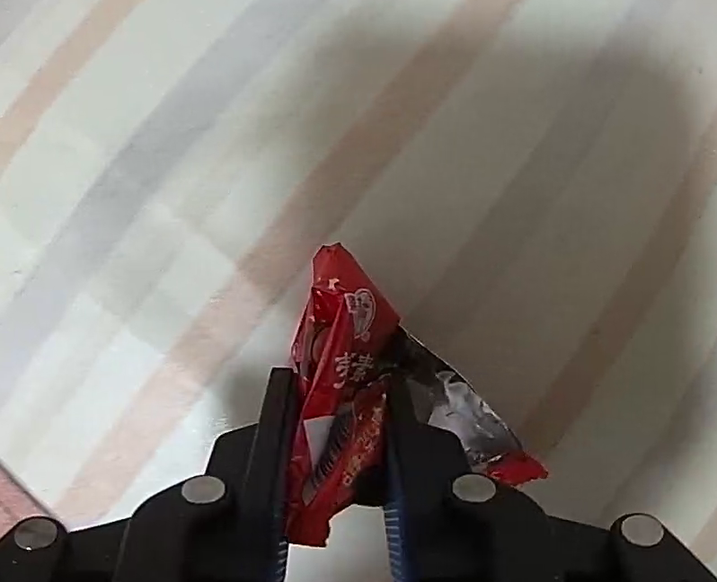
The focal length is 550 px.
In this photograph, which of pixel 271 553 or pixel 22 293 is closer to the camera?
pixel 271 553

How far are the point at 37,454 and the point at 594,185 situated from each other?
172mm

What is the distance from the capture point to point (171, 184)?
0.436 ft

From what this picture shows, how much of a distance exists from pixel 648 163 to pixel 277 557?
0.139 meters

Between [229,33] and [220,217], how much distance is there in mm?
51

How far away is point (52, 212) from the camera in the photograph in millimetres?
130

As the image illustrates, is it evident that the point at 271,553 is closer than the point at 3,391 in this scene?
Yes

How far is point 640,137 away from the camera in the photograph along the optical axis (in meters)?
0.141

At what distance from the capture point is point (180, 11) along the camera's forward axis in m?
0.132

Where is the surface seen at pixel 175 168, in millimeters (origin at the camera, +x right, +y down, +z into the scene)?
(-47, -31, 133)

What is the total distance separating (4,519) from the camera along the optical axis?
131 mm

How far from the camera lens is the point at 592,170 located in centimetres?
14.0

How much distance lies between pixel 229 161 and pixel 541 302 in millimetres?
89

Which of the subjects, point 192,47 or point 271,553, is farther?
point 192,47

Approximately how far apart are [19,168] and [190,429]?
0.087 m

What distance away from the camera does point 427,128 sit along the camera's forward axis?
13.6 centimetres

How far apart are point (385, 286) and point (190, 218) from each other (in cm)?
5.2

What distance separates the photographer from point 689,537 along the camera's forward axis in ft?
0.480

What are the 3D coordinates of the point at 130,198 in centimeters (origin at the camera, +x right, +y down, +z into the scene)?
(-5.9, -2.3, 13.2)

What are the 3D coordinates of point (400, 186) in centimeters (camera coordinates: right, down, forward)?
(1.1, -2.6, 13.6)

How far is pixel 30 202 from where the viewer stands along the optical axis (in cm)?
13.0
